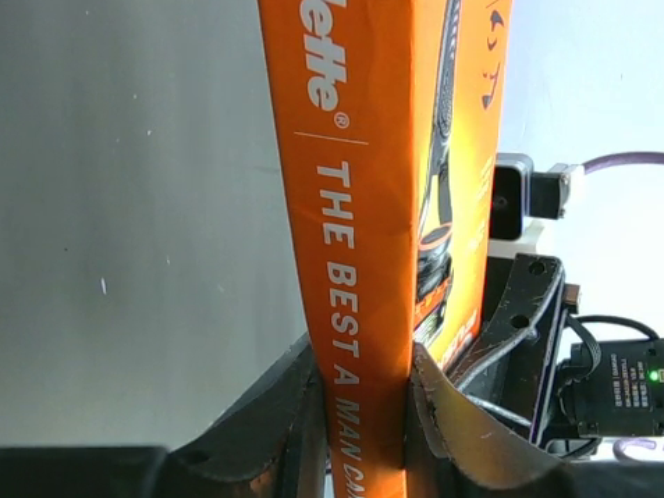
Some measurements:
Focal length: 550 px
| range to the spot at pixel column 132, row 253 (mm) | 287 |
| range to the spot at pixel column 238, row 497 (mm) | 48 |
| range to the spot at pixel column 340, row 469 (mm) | 131 |
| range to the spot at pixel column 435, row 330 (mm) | 160 |
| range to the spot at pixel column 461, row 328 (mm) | 192 |
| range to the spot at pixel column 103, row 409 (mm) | 261 |
